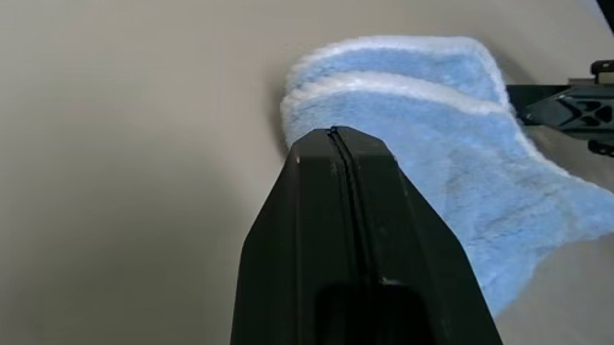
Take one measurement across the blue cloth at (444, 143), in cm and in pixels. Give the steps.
Physical span: about 12.8 cm
Edges: (328, 47), (564, 243)
Apparent span = sqrt((564 - 328)^2 + (243 - 47)^2) = 307 px
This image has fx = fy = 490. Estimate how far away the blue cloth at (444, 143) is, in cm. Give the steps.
Depth = focal length * physical span / apparent span = 490 * 12.8 / 307 = 20.4 cm
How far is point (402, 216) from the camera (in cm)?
6.6
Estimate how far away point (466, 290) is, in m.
0.06
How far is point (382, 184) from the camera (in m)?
0.07
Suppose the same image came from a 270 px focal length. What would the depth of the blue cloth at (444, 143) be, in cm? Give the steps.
Depth = focal length * physical span / apparent span = 270 * 12.8 / 307 = 11.3 cm
